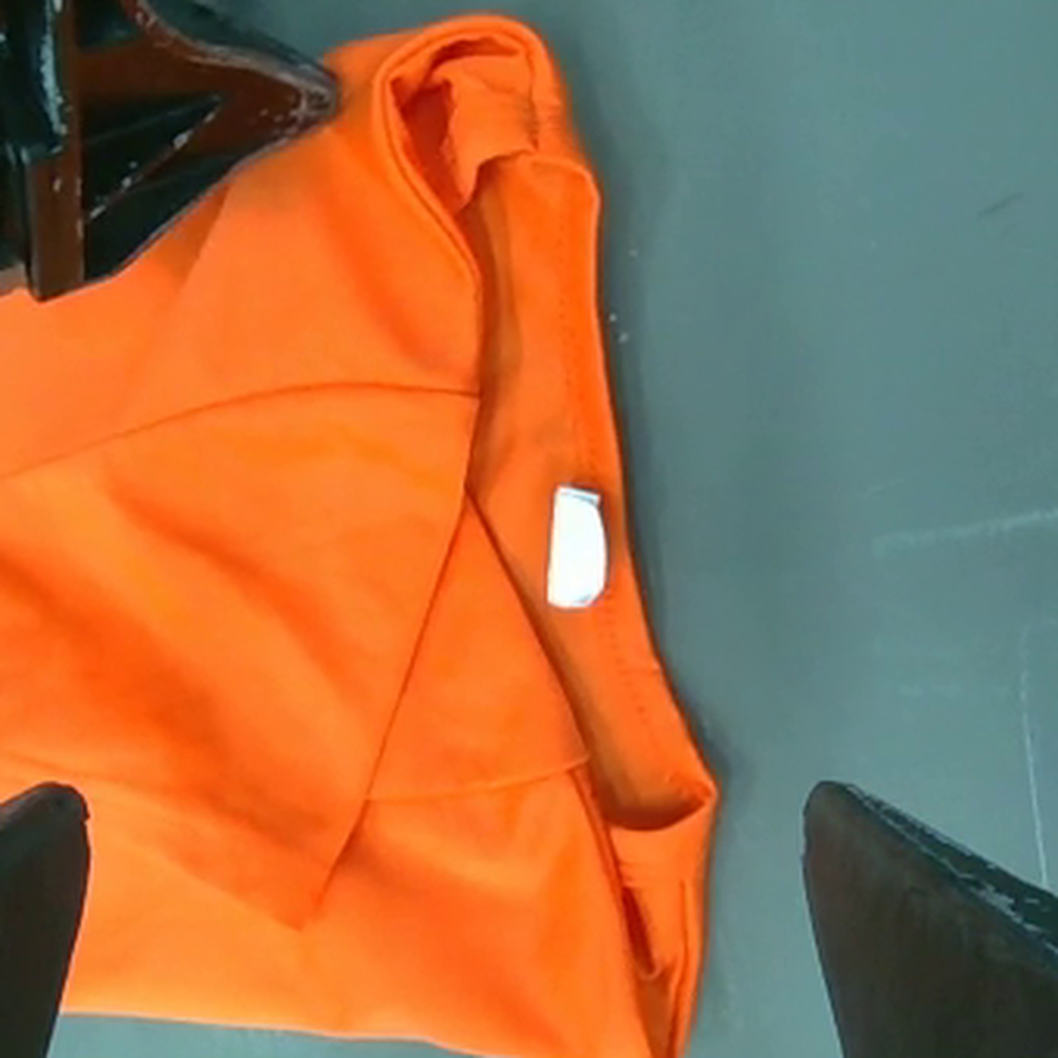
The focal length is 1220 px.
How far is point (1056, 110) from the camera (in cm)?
25.1
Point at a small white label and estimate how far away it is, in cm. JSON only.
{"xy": [574, 546], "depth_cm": 28.1}
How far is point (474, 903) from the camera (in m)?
0.29
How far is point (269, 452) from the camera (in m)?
0.30
